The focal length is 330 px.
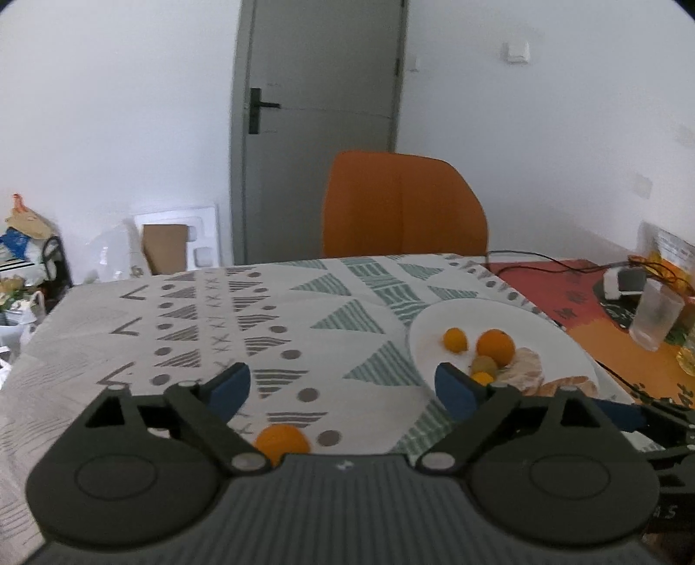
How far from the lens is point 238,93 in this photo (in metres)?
1.269

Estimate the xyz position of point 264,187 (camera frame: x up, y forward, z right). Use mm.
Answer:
(518, 1549, -409)

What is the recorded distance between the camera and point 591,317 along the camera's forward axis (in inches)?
17.06

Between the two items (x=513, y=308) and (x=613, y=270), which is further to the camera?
(x=613, y=270)

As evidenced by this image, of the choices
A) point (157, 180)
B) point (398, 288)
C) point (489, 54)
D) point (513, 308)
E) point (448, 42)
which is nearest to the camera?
point (513, 308)

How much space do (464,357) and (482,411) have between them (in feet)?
0.823

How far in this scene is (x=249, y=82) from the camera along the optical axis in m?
1.265

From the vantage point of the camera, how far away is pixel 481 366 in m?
0.276

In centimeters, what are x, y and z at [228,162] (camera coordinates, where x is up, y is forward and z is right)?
(62.6, 143.0, -57.2)

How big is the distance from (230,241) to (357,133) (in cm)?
88.3

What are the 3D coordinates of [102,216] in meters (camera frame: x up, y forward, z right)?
(0.377, 1.283, -1.242)

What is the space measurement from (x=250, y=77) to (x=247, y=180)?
1.739 ft

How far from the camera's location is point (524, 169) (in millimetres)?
921

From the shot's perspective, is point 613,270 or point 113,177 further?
point 113,177

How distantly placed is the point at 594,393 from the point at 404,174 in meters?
0.711

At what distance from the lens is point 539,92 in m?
0.766

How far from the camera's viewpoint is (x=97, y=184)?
1.203m

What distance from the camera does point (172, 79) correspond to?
3.685 ft

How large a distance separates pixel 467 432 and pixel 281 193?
1.653m

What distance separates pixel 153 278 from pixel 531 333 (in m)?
0.510

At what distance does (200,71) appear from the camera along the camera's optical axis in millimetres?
1158

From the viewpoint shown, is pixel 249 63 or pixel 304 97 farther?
pixel 304 97

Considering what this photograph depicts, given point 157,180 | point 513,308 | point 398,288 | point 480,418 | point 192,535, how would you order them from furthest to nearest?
point 157,180
point 398,288
point 513,308
point 480,418
point 192,535
